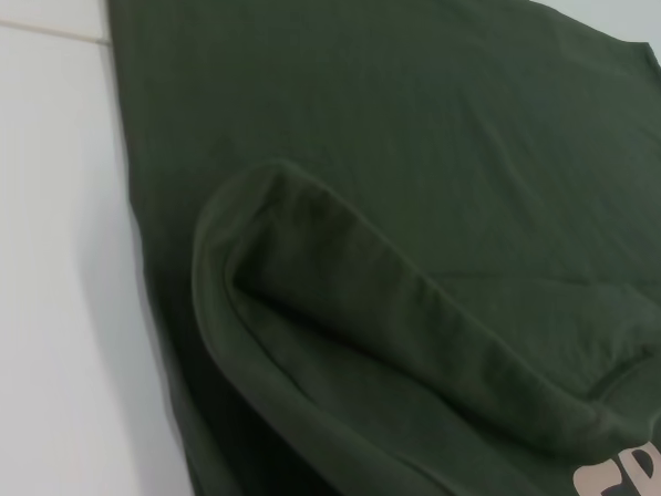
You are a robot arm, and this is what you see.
If you measured from the camera, would pixel (27, 174) or pixel (510, 74) be closer? Answer: Pixel (27, 174).
Estimate the distance from the camera to pixel (154, 29). Give it in millimeters. Answer: 310 millimeters.
How much distance separates the camera from pixel (394, 445) in millimeters? Answer: 238 millimeters.
How far from pixel (27, 174) is pixel (42, 189) in millimeters? Answer: 8 millimeters.
Next: pixel (279, 30) or pixel (102, 381), which is closer to the camera? Answer: Pixel (102, 381).
So how far away from us is pixel (42, 189) in this picture in millimeters? Answer: 237 millimeters.
